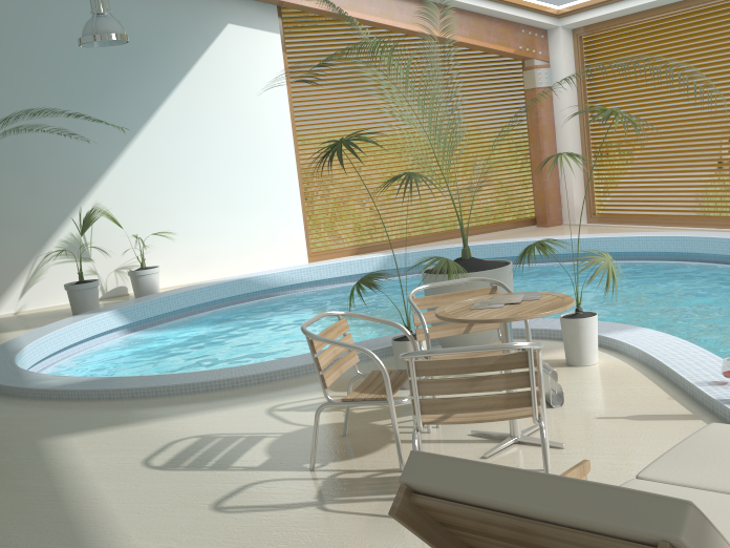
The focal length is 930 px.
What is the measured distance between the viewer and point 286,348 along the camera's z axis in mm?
9087

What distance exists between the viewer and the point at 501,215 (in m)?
20.2

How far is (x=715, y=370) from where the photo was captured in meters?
5.40

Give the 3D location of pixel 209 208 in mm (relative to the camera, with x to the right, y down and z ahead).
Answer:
(-2137, -898, 12784)

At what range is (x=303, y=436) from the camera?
5303mm

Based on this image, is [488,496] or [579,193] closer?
[488,496]

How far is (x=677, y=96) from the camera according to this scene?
12.9 meters

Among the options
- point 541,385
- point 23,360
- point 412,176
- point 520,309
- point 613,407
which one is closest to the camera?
point 541,385

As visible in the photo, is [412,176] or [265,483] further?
[412,176]

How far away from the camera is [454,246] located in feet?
42.8

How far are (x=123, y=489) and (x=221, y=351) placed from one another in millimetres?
4563

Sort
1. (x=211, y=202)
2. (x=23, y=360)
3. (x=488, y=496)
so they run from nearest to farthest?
(x=488, y=496) < (x=23, y=360) < (x=211, y=202)

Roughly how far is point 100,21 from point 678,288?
655 centimetres

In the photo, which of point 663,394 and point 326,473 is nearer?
point 326,473

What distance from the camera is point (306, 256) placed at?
13.4 meters

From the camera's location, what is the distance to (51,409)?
21.7ft

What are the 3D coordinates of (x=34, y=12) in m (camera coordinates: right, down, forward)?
(-4.13, -3.26, 11.66)

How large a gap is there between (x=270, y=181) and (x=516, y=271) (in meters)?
3.67

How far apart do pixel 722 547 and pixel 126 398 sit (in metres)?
5.44

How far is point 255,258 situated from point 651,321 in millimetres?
6312

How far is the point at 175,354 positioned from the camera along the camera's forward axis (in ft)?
30.9

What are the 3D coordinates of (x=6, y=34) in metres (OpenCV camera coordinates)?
(-4.42, -2.96, 11.54)

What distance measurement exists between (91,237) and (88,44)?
3239 mm
